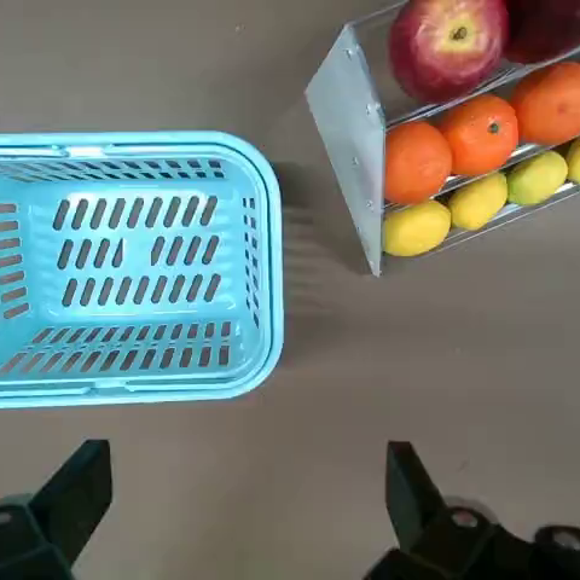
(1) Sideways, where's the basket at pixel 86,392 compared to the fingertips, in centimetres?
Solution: 16.7 cm left
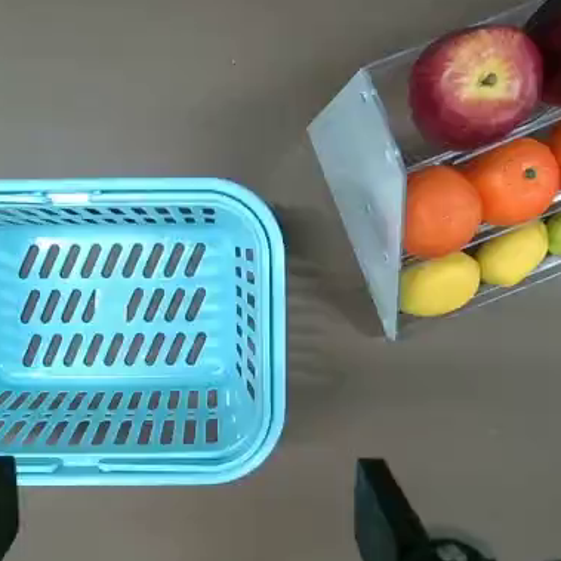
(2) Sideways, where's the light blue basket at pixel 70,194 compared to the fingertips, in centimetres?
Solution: 10.8 cm left
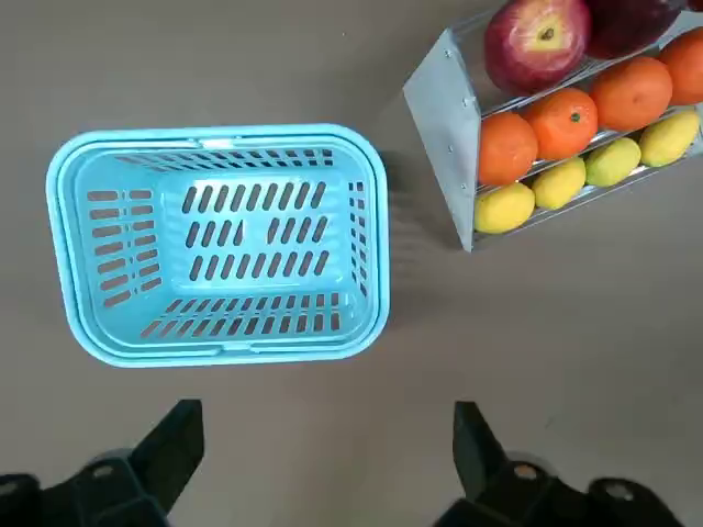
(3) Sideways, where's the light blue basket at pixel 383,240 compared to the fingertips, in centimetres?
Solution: 3.4 cm right
